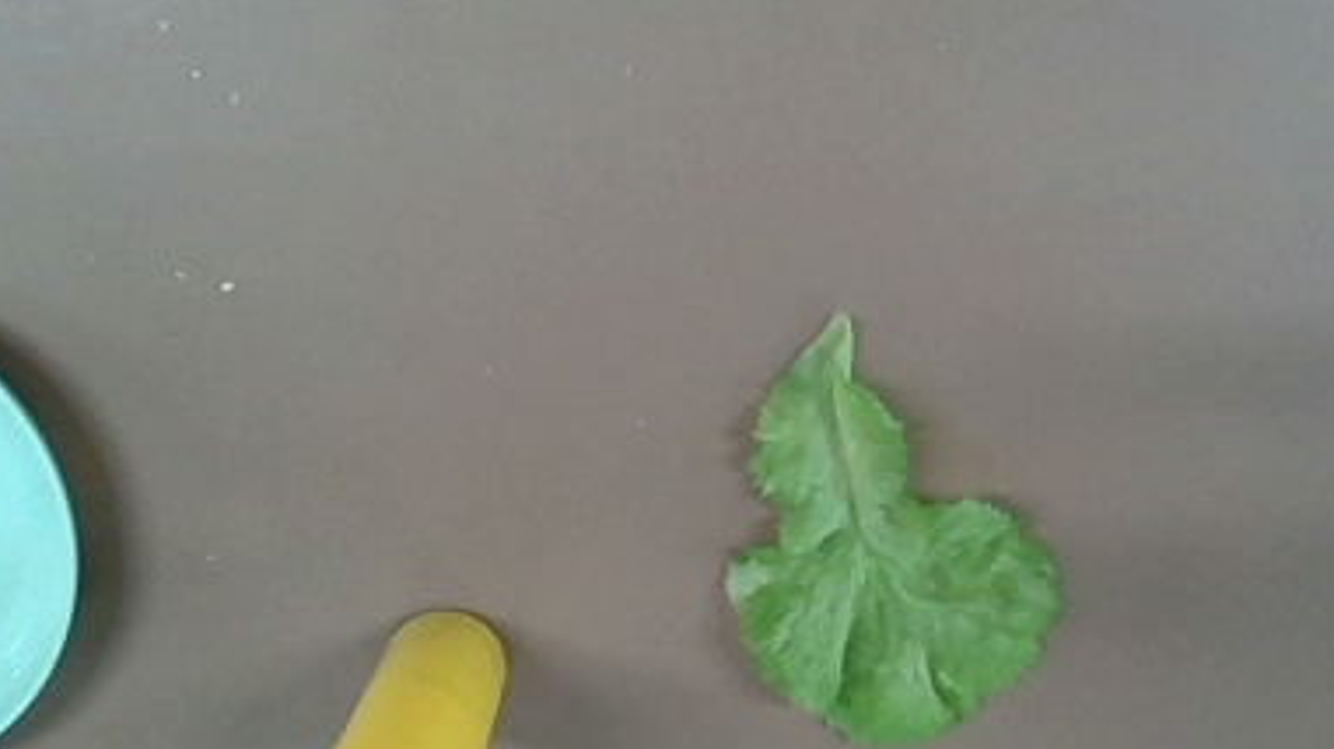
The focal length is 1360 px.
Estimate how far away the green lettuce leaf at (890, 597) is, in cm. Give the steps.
True size ≈ 13.7 cm
Edge pixels: (758, 441), (978, 700)
Size in pixels = √((978 - 758)² + (700 - 441)²) = 340 px
Distance from the camera = focal length · true size / size in pixels = 1360 · 13.7 / 340 = 54.8 cm
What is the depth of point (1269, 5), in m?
0.49
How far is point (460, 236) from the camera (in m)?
0.50
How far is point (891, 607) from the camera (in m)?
0.53
